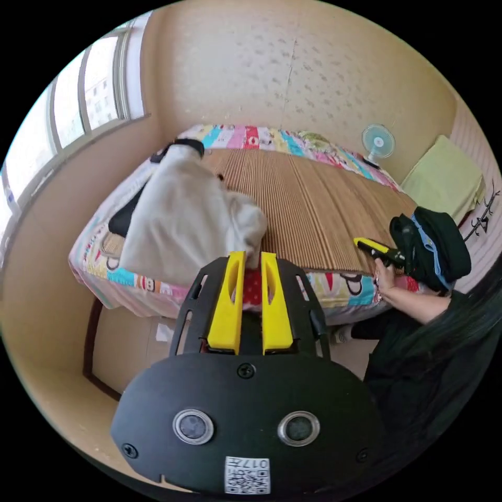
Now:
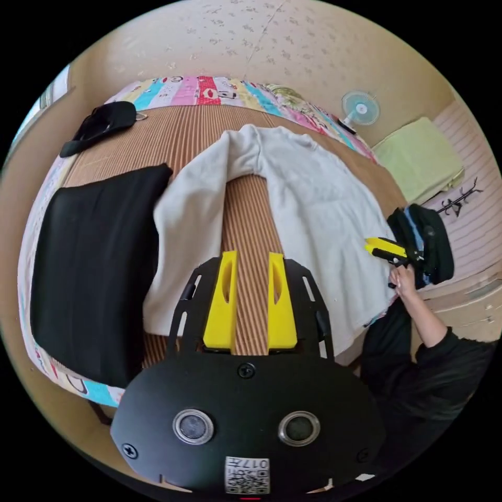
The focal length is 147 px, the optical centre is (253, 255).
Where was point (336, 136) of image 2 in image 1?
[354, 169]
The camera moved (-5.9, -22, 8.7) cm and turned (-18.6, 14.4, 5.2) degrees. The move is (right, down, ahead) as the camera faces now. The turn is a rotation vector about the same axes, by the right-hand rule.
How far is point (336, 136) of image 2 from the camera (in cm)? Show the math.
Match in image 1: (354, 169)
Lens distortion: too large to triangulate
Estimated depth ~ 71.1 cm
